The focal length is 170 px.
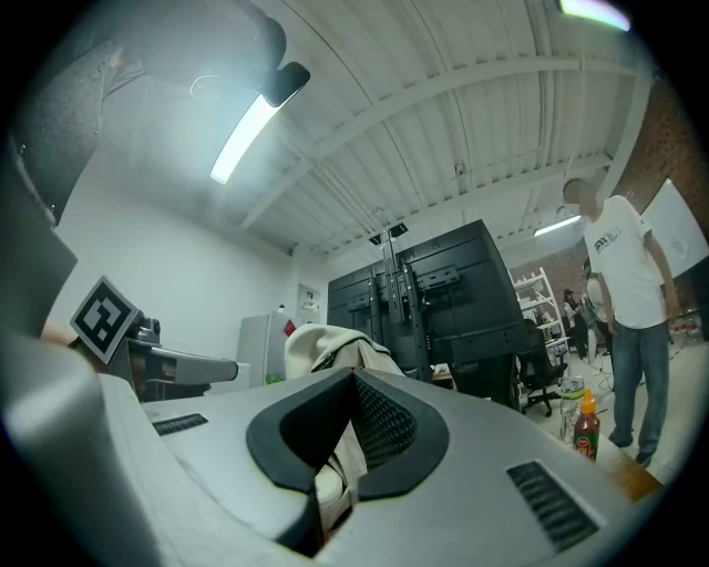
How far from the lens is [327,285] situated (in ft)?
10.503

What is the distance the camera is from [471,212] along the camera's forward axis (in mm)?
2457

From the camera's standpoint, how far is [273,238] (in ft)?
8.807

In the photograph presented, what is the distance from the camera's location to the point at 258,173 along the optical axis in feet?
5.493

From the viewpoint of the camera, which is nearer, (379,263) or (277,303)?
(379,263)

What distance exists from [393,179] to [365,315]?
184.7 centimetres

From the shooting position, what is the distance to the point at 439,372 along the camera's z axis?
2092mm

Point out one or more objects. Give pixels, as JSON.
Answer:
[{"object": "bag", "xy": [332, 344]}]

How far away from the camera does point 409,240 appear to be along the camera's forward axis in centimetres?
312.7

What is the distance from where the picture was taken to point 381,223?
2688 millimetres

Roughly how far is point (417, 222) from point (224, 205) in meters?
2.943

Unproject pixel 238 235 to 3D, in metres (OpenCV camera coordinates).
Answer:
(-1.748, -0.694, 2.175)

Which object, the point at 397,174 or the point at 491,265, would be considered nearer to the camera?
the point at 491,265

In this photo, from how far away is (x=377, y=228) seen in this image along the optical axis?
9.022ft

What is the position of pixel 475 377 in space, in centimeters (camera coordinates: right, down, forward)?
(92.5, 73.4, 101.2)

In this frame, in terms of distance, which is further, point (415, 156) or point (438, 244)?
point (415, 156)

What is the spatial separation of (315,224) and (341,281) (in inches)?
64.07

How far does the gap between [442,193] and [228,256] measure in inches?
125.51
